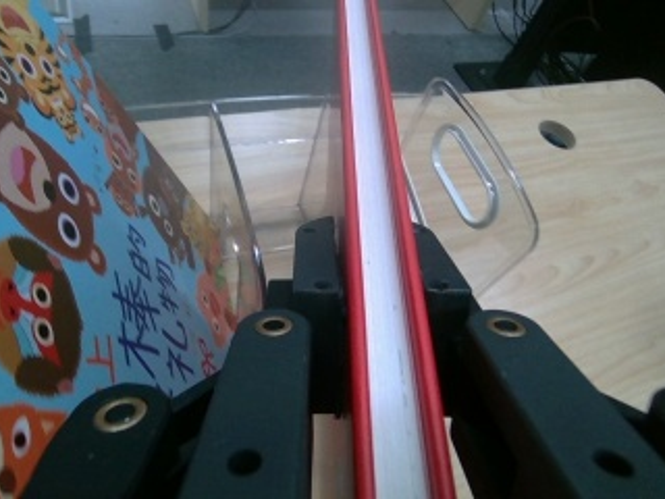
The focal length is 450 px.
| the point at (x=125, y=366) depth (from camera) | 0.153 metres. |
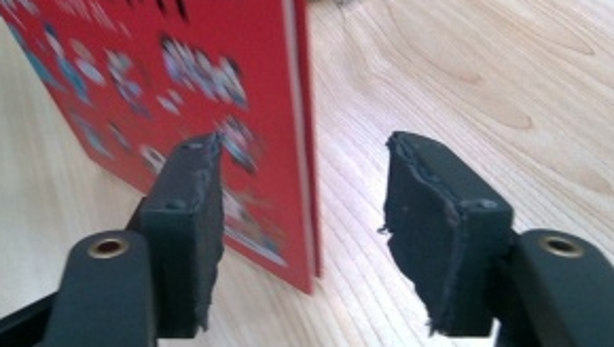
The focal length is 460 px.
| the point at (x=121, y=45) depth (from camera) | 0.171 metres. |
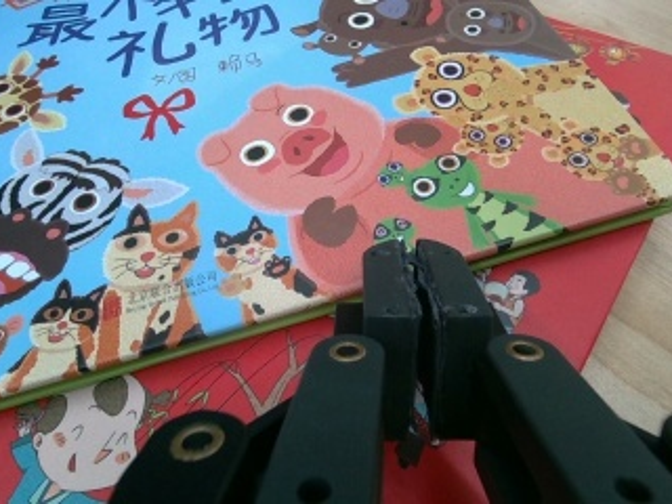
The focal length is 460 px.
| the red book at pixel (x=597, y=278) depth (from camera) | 0.111 metres. |
